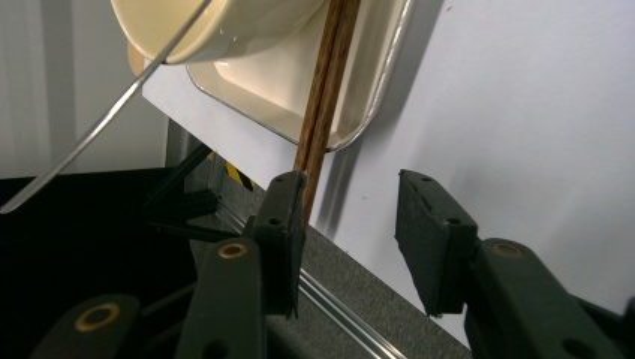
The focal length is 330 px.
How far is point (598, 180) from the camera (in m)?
0.10
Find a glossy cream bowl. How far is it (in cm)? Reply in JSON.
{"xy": [241, 26], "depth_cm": 11.3}
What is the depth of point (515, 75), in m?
0.11
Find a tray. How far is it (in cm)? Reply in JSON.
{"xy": [258, 83], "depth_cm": 19.7}
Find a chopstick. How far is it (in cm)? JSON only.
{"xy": [345, 26], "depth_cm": 13.1}
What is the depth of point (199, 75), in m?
0.21
